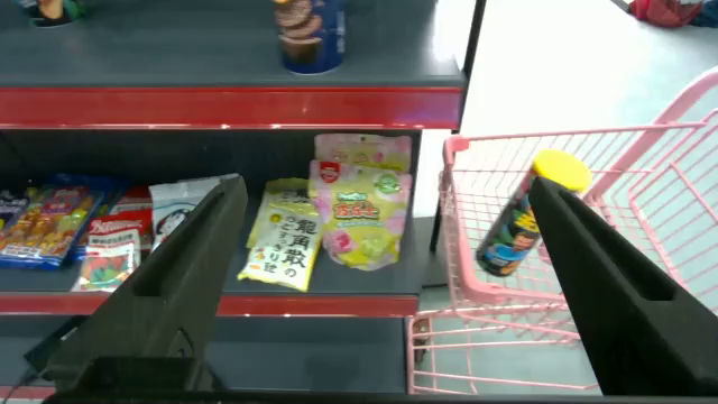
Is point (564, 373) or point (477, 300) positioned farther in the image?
point (564, 373)

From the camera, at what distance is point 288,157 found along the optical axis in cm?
81.3

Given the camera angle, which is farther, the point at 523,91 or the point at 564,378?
the point at 523,91

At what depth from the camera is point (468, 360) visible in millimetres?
1001

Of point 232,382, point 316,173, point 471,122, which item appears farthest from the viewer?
point 471,122

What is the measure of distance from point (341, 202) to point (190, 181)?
361 mm

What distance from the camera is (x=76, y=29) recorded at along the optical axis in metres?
0.473

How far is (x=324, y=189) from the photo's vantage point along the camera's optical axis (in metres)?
0.621

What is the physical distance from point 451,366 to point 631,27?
115.09 inches

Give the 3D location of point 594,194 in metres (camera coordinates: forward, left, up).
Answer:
(0.724, -0.472, 0.017)

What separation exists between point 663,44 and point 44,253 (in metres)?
3.441

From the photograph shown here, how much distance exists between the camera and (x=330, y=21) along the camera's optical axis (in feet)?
1.087

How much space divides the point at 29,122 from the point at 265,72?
0.802 ft

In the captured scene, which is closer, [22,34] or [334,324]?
[22,34]

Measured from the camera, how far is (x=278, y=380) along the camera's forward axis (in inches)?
36.92

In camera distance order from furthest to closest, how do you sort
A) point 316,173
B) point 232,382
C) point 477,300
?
point 232,382
point 316,173
point 477,300

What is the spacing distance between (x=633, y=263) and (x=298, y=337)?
39.66 inches

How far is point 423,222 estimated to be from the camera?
1.346 metres

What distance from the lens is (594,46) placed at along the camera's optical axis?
246.7 centimetres

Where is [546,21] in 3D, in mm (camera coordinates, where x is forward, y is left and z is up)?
(2699, -1416, 1346)

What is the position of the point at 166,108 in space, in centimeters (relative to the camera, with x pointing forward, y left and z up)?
(36.4, 18.8, 9.5)

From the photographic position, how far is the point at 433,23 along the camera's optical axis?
1.497 ft

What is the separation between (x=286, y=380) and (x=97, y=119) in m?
0.787
